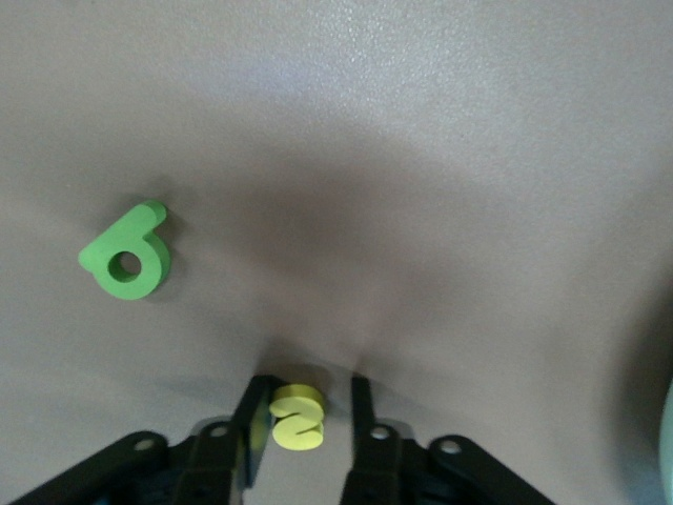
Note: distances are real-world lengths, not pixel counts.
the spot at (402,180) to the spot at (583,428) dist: 12.4 cm
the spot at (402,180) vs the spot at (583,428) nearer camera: The spot at (402,180)
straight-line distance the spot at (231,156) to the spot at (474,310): 10.0 cm
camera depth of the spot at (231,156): 13.1 cm
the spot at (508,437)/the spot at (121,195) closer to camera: The spot at (121,195)
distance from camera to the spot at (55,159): 13.2 cm
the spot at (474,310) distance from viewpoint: 14.7 cm
